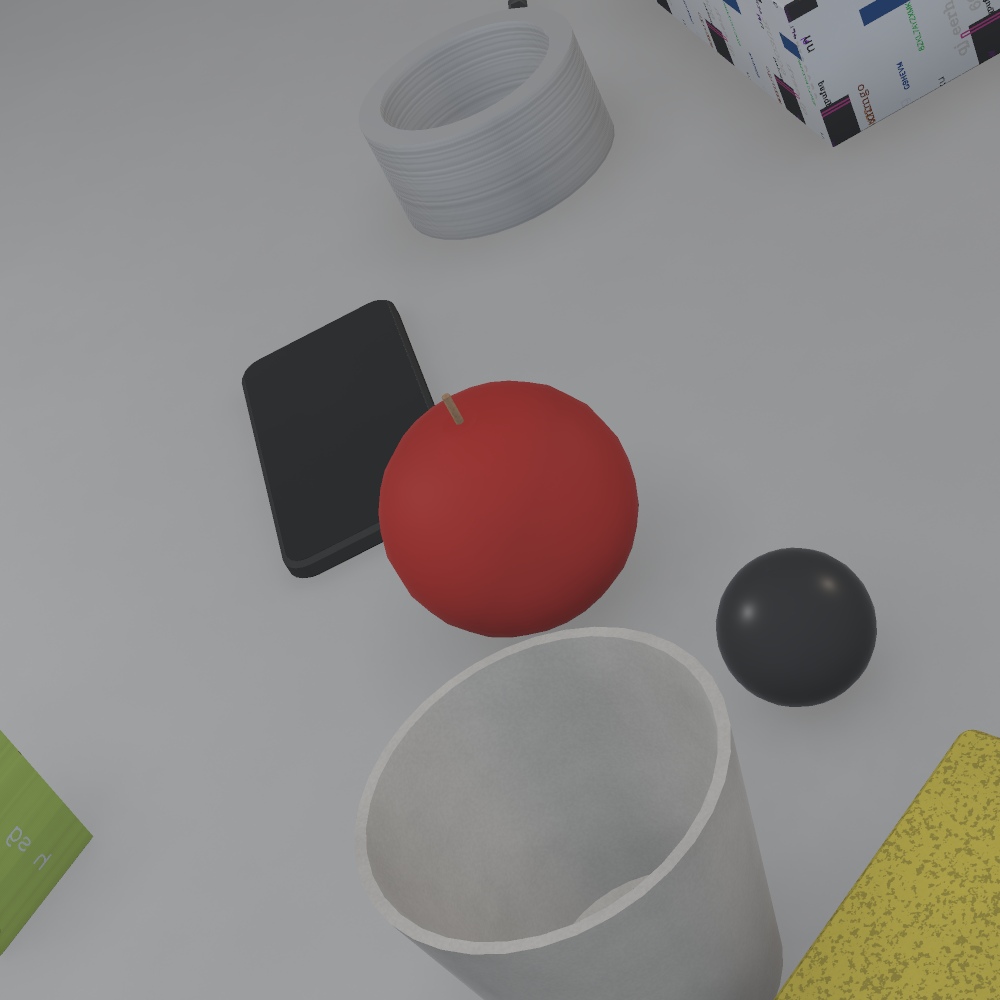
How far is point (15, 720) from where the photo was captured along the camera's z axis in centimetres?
65.8

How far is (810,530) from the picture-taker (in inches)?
22.22

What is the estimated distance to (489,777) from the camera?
0.466 meters

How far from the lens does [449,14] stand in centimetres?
94.1

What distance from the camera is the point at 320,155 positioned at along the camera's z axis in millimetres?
885

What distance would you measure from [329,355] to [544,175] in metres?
0.114

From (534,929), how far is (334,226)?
426 mm

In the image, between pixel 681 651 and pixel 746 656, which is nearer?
pixel 681 651

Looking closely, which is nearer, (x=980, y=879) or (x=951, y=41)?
(x=980, y=879)

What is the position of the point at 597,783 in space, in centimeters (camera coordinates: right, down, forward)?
(2.5, 7.1, 47.5)

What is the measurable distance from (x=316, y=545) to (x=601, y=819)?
0.200m

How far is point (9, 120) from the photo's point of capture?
1.083m

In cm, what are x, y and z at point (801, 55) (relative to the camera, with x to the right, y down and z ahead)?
(11.0, -16.2, 68.6)

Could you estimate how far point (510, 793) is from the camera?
0.470 metres

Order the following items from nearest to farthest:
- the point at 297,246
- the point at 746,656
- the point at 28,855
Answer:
the point at 746,656, the point at 28,855, the point at 297,246

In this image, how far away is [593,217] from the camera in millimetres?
745

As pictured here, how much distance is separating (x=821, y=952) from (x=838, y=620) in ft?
0.318
